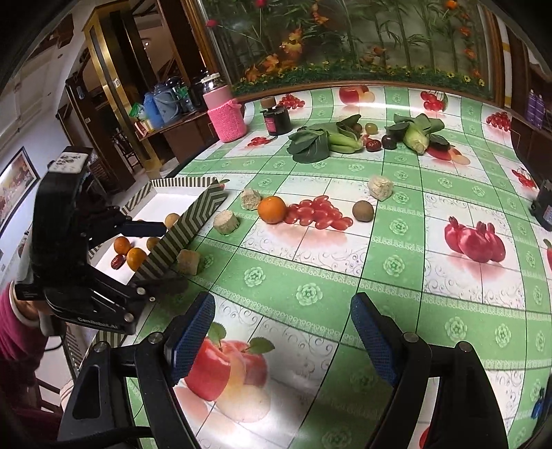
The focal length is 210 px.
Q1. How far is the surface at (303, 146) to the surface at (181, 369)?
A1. 34.6 centimeters.

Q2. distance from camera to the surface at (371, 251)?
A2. 18.9 centimeters.

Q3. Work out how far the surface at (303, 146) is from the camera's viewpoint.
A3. 33.4 centimeters.

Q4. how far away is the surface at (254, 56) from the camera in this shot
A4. 97.0 centimeters.

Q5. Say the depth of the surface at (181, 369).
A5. 6.5 centimeters.

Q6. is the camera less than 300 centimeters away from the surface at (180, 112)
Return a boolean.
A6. True

